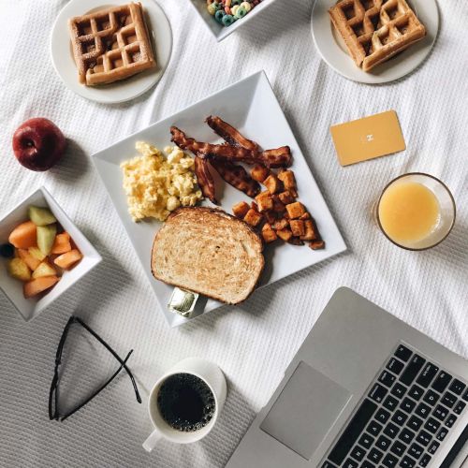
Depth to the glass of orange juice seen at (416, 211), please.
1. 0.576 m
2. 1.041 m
2.
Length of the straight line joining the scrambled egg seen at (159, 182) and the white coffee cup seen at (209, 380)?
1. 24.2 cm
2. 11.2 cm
1.
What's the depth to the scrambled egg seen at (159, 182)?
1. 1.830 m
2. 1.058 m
2.
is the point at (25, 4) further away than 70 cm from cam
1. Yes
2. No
1.
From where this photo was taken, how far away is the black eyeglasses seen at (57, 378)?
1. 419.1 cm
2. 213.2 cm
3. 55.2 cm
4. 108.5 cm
4.
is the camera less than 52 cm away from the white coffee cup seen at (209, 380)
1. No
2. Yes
1.
